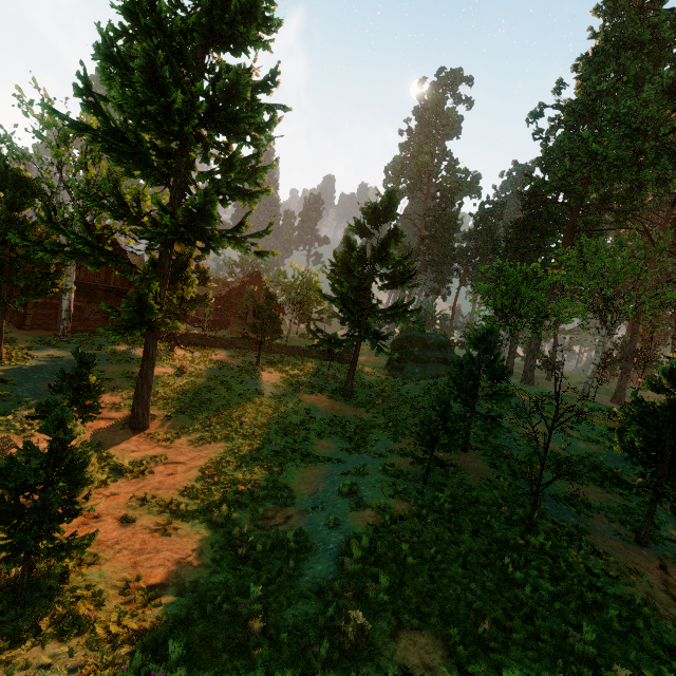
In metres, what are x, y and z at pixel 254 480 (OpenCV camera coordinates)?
(-3.21, 5.43, 12.92)

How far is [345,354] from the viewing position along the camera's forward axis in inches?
1431

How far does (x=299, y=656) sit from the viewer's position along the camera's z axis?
5934 mm

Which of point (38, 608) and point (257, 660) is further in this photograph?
point (38, 608)

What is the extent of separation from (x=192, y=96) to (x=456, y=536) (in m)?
17.8

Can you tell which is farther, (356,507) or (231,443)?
(231,443)

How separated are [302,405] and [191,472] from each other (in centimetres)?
932

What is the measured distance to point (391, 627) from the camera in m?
6.68

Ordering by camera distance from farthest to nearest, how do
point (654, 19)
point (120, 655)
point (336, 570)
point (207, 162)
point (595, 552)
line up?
point (654, 19), point (207, 162), point (595, 552), point (336, 570), point (120, 655)

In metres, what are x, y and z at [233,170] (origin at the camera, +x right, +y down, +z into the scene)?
(-4.04, -6.50, 13.12)

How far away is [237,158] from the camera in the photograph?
44.2 feet

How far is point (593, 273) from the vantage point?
34.8m

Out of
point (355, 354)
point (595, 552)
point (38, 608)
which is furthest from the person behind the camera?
point (355, 354)

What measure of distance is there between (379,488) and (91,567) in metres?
8.42

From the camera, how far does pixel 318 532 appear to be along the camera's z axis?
995cm

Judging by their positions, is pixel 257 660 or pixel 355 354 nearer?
pixel 257 660

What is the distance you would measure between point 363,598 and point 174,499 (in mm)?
6805

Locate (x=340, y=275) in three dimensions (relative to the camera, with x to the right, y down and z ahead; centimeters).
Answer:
(17, -399, 2145)

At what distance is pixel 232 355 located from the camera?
28375 mm

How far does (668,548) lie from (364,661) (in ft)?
38.2

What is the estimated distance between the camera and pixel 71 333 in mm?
23688

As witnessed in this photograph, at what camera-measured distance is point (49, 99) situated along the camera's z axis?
747 inches

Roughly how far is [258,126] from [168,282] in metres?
7.10
